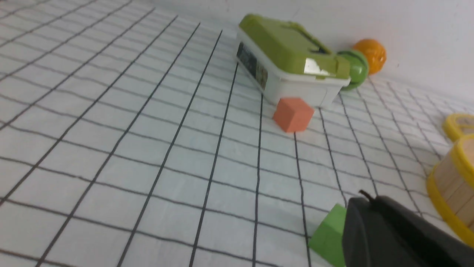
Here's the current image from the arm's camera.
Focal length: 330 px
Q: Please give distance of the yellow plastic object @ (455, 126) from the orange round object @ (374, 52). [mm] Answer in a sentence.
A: Between the yellow plastic object @ (455, 126) and the orange round object @ (374, 52), the distance is 210 millimetres.
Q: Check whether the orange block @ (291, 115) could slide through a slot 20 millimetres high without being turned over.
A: No
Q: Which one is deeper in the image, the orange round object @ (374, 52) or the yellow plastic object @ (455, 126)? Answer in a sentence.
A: Of the pair the yellow plastic object @ (455, 126) and the orange round object @ (374, 52), the one farther out is the orange round object.
